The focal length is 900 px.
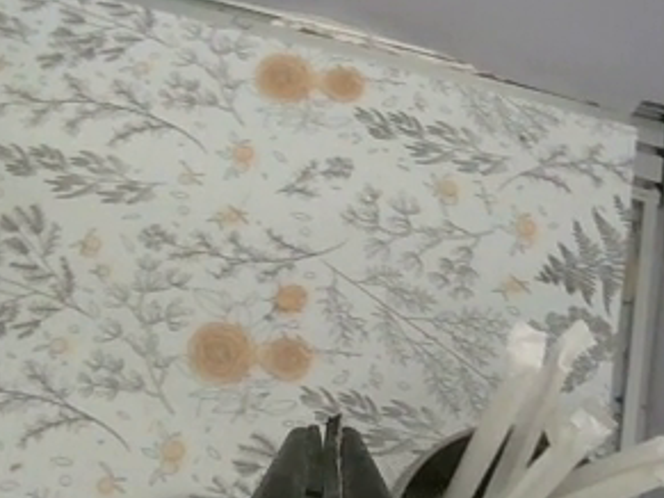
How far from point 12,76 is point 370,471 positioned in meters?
0.55

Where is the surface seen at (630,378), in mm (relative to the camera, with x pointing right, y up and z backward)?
(200, -86, -593)

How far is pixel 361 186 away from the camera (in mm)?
604

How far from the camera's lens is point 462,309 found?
57.4 centimetres

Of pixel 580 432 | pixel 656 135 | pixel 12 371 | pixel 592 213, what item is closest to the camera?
pixel 580 432

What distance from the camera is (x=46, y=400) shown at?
0.52 meters

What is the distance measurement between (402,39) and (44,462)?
37.7 centimetres

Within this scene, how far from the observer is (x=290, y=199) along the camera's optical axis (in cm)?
59.3

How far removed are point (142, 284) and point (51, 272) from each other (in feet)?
0.18

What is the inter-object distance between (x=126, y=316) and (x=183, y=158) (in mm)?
115

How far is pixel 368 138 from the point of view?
62.0cm

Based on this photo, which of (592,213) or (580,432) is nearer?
(580,432)

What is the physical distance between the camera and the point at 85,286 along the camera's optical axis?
55.2 cm

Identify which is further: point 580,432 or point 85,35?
point 85,35

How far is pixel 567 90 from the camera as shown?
0.66 metres

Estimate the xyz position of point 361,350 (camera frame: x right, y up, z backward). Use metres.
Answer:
(0.018, -0.063, -0.555)

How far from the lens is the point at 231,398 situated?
0.53m

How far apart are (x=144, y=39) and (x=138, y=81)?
0.03 m

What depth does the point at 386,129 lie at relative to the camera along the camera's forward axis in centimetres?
62.4

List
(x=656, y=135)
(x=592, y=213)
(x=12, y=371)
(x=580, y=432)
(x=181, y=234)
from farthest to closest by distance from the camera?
(x=656, y=135), (x=592, y=213), (x=181, y=234), (x=12, y=371), (x=580, y=432)

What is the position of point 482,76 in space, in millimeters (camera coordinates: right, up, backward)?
(108, 122, -656)

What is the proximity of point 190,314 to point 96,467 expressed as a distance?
0.11m
